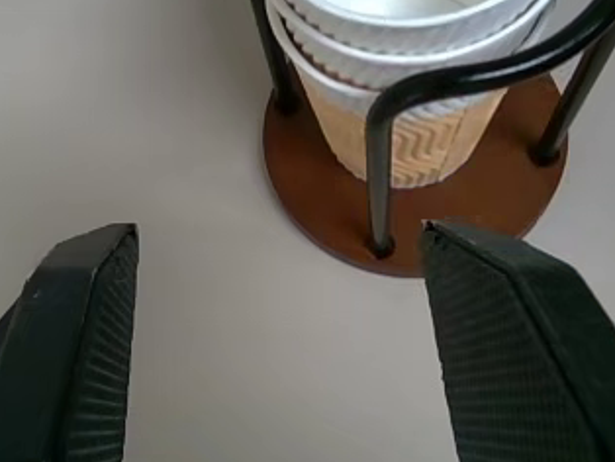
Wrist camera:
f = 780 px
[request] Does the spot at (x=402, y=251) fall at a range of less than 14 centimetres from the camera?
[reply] no
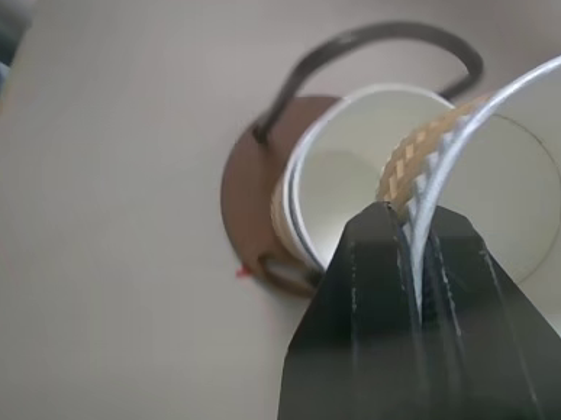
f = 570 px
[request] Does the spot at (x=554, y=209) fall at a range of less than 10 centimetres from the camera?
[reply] no
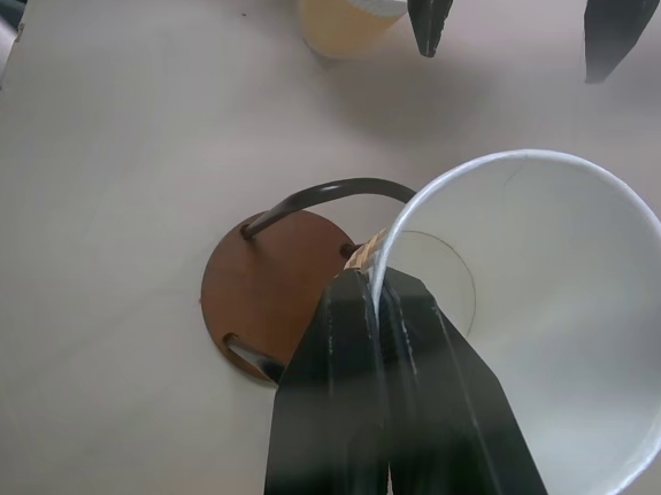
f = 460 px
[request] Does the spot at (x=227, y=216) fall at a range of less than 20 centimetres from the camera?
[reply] no
